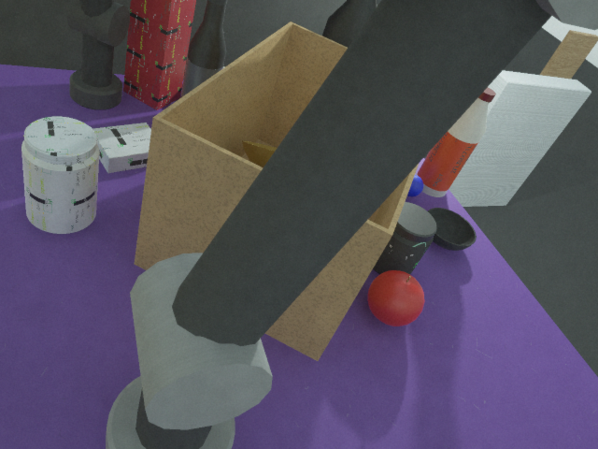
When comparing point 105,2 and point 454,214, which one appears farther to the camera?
point 454,214

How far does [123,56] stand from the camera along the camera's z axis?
4.009 feet

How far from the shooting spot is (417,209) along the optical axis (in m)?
0.75

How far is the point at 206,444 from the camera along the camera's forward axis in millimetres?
475

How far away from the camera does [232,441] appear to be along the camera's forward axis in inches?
19.19

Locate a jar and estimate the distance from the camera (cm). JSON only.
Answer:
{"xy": [407, 240], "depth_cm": 71.5}

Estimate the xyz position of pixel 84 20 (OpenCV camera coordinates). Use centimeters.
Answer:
(-32.1, -30.5, 75.9)

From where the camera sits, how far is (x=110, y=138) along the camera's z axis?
2.503ft

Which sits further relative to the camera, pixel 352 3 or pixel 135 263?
pixel 352 3

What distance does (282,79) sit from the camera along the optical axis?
845 millimetres

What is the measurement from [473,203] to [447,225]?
167.2 centimetres

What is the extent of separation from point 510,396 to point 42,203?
2.086ft

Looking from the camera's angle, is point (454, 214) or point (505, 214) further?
point (505, 214)

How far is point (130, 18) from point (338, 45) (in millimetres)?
343

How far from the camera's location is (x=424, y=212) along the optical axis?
0.75m

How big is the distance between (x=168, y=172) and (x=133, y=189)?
230 mm

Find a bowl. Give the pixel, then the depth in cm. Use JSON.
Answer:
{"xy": [452, 230], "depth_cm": 89.4}

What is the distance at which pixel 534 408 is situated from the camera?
67.2 centimetres

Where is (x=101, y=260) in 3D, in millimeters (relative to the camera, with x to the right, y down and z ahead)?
(-246, 45, 633)

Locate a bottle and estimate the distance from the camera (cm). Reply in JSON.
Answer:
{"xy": [455, 148], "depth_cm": 89.8}
